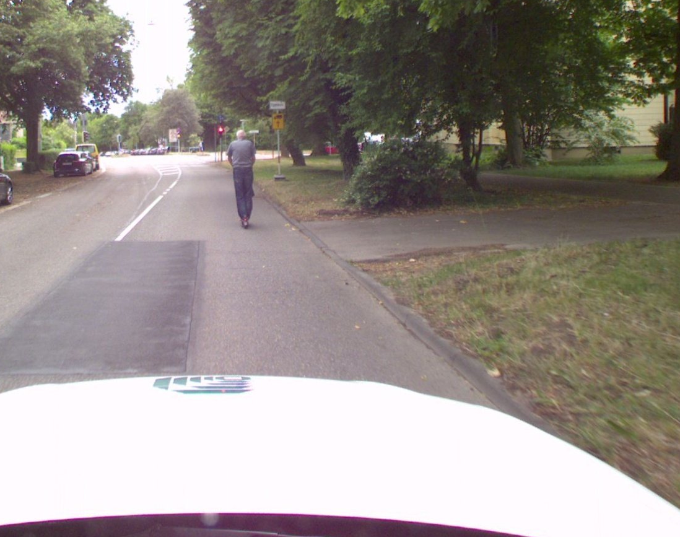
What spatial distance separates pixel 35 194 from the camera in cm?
1952

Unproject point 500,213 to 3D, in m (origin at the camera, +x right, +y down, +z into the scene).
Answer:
(2.87, -1.10, 12.44)

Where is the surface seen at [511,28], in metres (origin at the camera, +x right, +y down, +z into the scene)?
(3.43, -4.88, 12.83)

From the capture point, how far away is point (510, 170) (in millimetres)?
23115

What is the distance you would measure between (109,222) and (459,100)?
793cm

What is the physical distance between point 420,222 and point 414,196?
2.05 m

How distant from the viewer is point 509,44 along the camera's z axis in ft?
49.9

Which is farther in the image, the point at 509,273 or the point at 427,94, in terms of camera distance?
the point at 427,94

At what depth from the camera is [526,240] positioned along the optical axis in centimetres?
966

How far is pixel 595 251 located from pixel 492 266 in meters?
1.50

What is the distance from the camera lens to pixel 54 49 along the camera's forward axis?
19.6 metres

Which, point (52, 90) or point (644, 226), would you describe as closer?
point (644, 226)

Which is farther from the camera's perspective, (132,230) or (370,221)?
(370,221)

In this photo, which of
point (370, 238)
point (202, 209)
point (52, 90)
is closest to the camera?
point (370, 238)

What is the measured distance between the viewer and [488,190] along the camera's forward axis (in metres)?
15.9

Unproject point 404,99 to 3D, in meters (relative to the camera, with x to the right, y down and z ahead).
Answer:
(1.52, -4.10, 15.11)

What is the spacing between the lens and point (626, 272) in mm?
6675

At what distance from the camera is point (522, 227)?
1096cm

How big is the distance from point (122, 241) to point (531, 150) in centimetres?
1932

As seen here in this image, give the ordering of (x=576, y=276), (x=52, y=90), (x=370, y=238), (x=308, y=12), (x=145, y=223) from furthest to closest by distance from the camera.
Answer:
1. (x=52, y=90)
2. (x=308, y=12)
3. (x=145, y=223)
4. (x=370, y=238)
5. (x=576, y=276)

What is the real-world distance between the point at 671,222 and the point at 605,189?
548 cm

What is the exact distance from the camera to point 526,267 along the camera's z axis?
6940 millimetres

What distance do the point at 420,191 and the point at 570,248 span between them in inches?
230
